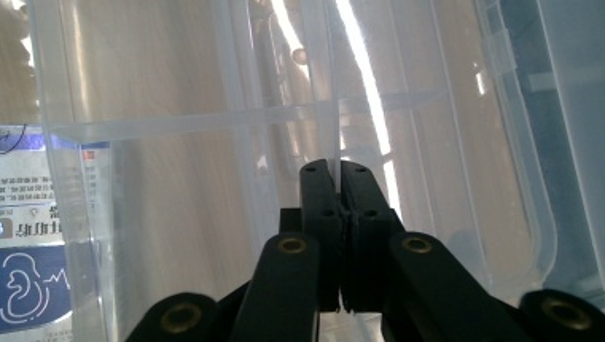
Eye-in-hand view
**Question:** The surface at [8, 31] is how far from the camera (cm)?
**Answer:** Approximately 22.5 centimetres.

**Question:** The surface at [335, 234] is how far from the camera (cm)?
**Answer:** Approximately 8.0 centimetres.

**Question:** The surface at [29, 301] is how far from the camera (cm)?
**Answer:** Approximately 18.6 centimetres.

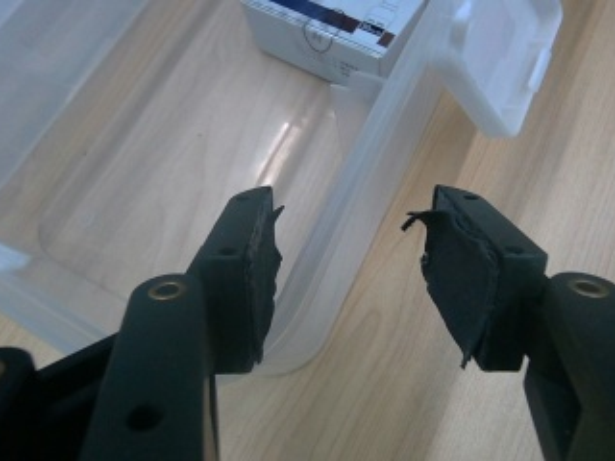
**Question:** The surface at [335, 112] is how far from the camera (cm)?
**Answer:** Approximately 23.3 centimetres.

**Question:** The surface at [150, 108] is how far from the camera (cm)?
**Answer:** Approximately 25.4 centimetres.

**Question:** The surface at [479, 91] is how far from the camera (cm)?
**Answer:** Approximately 14.1 centimetres.

